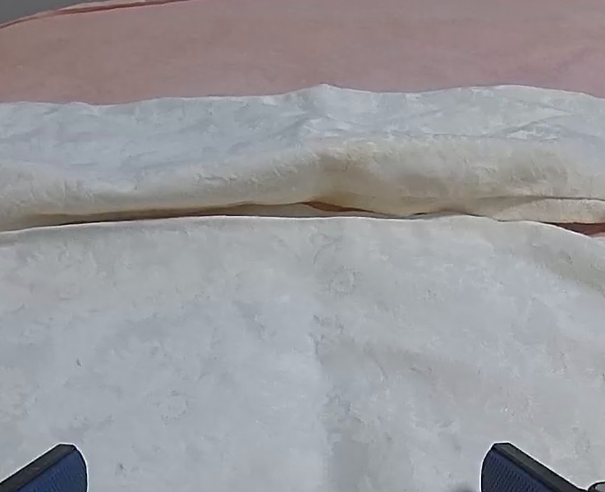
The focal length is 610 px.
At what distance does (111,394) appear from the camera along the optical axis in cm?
20.7

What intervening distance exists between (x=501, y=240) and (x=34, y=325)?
0.667 feet

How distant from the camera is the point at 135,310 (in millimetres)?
243

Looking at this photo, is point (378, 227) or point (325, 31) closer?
point (378, 227)

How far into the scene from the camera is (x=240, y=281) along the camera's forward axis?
0.823 feet

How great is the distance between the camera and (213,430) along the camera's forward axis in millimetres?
194

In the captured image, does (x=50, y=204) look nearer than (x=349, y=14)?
Yes

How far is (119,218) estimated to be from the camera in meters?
0.297

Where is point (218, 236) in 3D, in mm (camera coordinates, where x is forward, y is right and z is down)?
(274, -37, -4)

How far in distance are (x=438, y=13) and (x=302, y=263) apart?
51.0 cm

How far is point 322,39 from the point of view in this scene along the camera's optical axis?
0.597 m

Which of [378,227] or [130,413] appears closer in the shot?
[130,413]

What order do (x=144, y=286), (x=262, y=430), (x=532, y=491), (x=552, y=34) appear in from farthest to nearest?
(x=552, y=34) > (x=144, y=286) > (x=262, y=430) > (x=532, y=491)

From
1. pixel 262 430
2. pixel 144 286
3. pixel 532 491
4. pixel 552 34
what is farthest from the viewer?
pixel 552 34

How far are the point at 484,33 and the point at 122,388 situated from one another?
1.783ft

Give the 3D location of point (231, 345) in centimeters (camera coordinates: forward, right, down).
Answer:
(22.4, -2.6, 3.6)

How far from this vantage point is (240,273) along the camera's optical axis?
25.4 cm

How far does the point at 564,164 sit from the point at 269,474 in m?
0.201

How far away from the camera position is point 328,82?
19.92 inches

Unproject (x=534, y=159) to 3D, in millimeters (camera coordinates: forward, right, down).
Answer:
(277, 109, -43)

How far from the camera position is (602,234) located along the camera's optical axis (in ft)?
0.918

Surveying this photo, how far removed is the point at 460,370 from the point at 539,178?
0.117 meters

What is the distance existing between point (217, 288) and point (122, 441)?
0.079 meters
